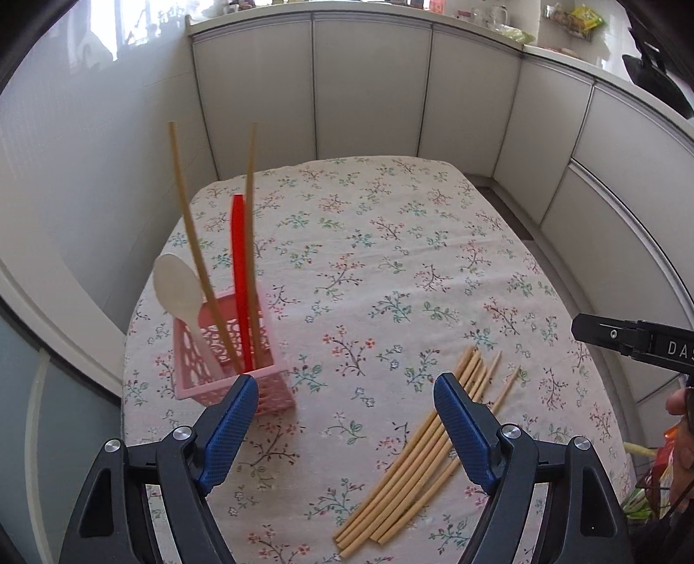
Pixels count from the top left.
### Using depth, how far is the point at 487,104 from the point at 481,262?
907 mm

### How far off is the point at 377,535 from whoever took this picture?
152 mm

### What's the depth to the point at 478,298?
325 mm

### Relative to the camera, is the point at 481,262 nearer than the point at 487,104? (Y/N)
Y

### Depth of the point at 361,361 from the viewer?
270 mm

